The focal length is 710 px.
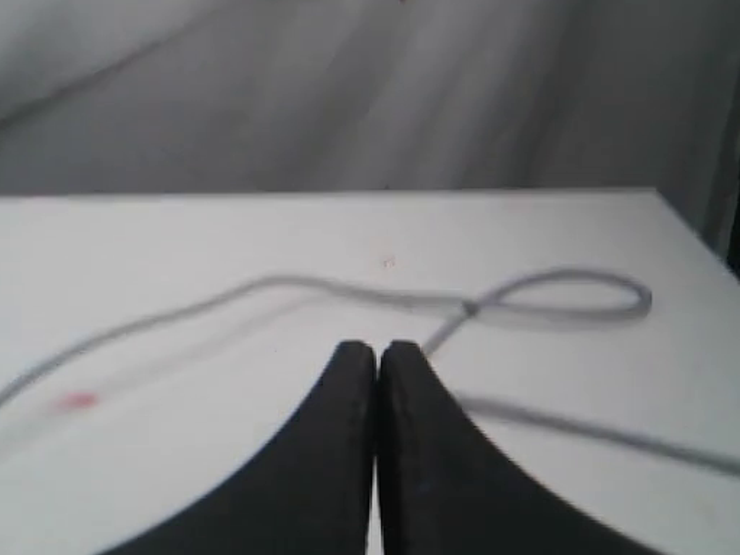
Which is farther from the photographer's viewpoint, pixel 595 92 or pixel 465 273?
pixel 595 92

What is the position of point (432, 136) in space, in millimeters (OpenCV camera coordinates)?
(82, -184, 926)

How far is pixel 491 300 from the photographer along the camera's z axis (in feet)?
1.692

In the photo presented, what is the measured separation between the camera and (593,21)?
0.867 meters

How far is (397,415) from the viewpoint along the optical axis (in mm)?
93

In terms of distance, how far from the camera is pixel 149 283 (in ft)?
1.787

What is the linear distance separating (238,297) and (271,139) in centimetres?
43.4

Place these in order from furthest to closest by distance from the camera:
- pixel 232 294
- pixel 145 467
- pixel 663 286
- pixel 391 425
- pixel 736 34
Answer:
pixel 736 34 → pixel 663 286 → pixel 232 294 → pixel 145 467 → pixel 391 425

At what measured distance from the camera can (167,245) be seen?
0.597m

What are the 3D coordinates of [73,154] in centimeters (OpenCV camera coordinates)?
(-37.6, -15.6, 90.0)

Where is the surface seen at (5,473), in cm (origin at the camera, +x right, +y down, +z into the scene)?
(-19.0, 10.1, 38.2)

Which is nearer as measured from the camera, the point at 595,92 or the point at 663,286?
the point at 663,286

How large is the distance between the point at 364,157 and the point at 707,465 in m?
0.632

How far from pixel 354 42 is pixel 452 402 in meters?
0.827

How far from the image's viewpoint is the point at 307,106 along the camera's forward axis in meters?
0.898

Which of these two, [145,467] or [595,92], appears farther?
[595,92]

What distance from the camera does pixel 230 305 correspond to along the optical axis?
0.520 meters

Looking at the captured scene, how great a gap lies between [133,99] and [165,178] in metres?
0.109

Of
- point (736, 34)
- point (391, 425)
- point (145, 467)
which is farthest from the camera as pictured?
point (736, 34)

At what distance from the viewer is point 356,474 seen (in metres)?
0.077

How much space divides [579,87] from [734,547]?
2.219 ft

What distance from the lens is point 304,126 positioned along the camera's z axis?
91.1 centimetres

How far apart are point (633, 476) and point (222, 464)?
216mm
